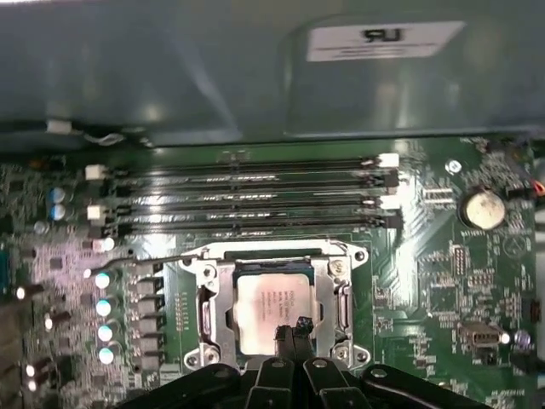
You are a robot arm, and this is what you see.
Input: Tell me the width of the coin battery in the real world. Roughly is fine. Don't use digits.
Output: Two centimetres.
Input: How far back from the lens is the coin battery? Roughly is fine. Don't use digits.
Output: Eighteen centimetres.
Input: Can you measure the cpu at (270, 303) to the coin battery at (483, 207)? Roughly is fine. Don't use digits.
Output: Twelve centimetres.
